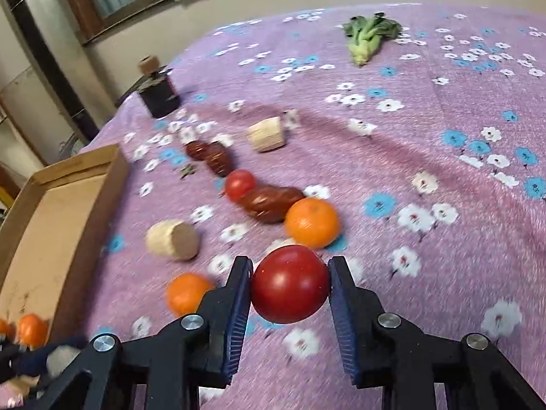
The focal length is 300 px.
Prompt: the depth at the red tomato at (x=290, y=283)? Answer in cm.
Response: The camera is 10.3cm from the red tomato at (x=290, y=283).

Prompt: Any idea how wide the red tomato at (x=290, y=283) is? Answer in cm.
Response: 3.1cm, roughly.

